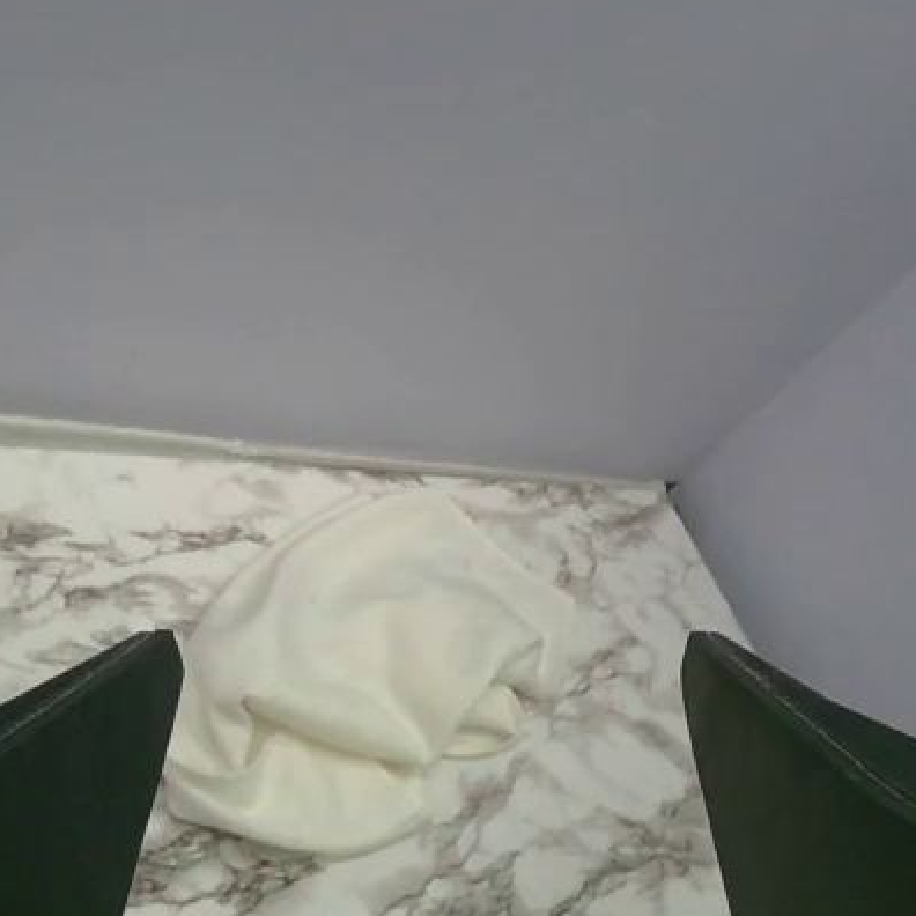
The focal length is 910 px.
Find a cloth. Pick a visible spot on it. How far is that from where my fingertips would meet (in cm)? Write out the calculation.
Where the fingertips would meet: at (427, 655), depth ~ 14.9 cm
Cloth: at (375, 646), depth ~ 64.4 cm
Ahead = object depth - fingertip depth = 64.4 - 14.9 = 49.5 cm
Right of the fingertips ~ -5.8 cm
Down from the fingertips ~ 5.6 cm
Distance = sqrt(ahead**2 + right**2 + down**2) = sqrt(49.5**2 + (-5.8)**2 + 5.6**2) = 50.2 cm
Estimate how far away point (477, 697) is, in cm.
65.0
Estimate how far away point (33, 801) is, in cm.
10.1
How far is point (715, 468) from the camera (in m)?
1.06
